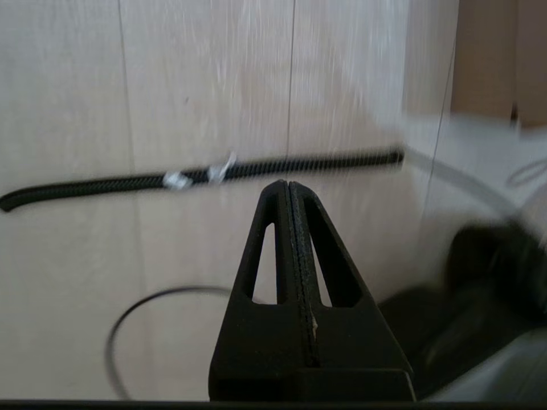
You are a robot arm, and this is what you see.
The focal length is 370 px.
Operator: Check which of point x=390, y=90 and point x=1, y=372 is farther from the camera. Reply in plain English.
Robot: Point x=1, y=372.
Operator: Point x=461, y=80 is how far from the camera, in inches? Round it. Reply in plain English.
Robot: About 18in.
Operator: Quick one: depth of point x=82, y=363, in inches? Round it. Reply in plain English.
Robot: Looks like 23in.
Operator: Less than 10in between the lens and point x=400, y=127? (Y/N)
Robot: N
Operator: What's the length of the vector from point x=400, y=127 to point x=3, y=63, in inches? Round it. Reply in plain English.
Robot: 19in or so.
